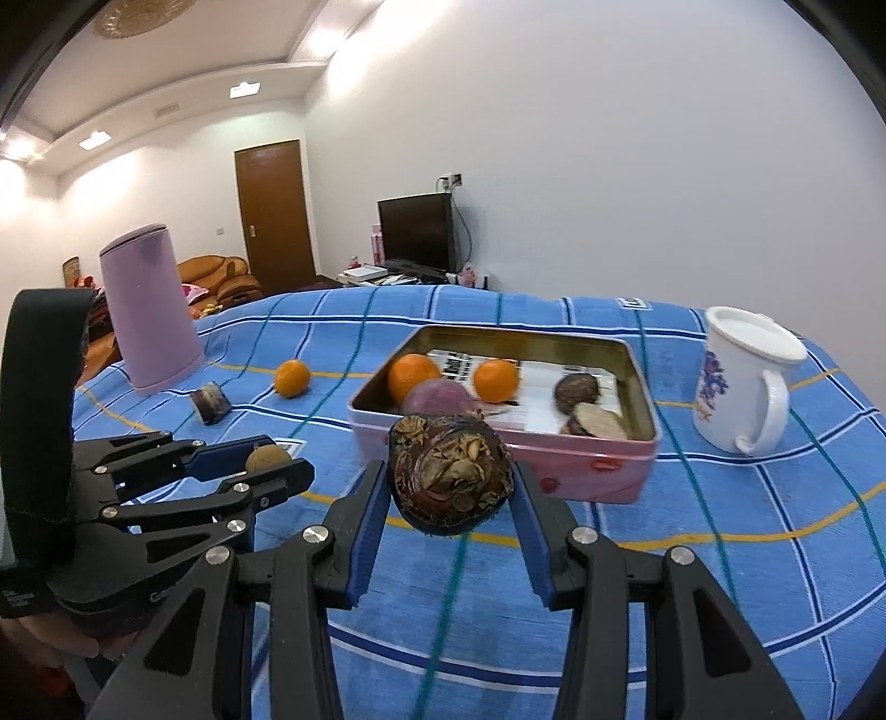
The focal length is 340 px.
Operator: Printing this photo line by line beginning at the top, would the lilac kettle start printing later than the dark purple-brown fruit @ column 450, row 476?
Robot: no
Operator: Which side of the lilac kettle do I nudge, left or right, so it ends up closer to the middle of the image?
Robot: left
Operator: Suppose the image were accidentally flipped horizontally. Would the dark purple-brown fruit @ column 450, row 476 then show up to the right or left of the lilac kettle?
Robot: left
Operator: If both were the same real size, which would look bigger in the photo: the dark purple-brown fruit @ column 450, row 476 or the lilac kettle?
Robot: the dark purple-brown fruit
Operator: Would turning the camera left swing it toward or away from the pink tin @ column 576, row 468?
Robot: away from
